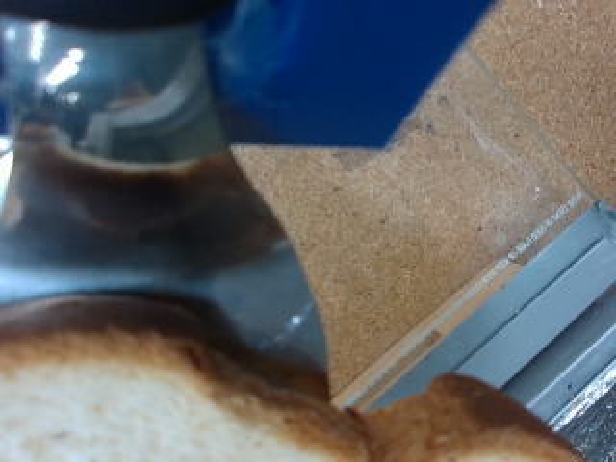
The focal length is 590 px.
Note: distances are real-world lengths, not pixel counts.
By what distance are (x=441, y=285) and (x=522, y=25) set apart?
0.387ft

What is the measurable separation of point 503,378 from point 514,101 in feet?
0.42

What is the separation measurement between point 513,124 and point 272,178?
108mm

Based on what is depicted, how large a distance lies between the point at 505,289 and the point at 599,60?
5.34 inches

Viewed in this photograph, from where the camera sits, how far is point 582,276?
0.19 m

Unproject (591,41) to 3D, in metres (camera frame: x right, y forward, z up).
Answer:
(0.122, 0.264, 0.083)

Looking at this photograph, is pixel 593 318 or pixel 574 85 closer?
pixel 593 318

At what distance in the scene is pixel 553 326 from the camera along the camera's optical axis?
18.9 centimetres

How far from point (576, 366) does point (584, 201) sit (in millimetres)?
59

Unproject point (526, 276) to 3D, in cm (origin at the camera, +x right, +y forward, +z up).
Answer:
(6.9, 19.5, -1.6)

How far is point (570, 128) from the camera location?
0.27 m

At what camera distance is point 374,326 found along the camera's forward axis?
0.26 metres

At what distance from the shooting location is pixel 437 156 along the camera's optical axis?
255mm

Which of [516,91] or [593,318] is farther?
[516,91]

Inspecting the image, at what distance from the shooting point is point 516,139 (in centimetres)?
26.0

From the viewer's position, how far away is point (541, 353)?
0.616ft

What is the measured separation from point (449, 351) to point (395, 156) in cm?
9.3

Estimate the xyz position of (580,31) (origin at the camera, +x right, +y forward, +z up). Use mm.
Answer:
(116, 262, 87)

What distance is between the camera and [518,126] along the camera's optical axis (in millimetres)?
260

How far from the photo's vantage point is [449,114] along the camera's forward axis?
0.834 feet

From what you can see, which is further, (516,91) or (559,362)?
(516,91)
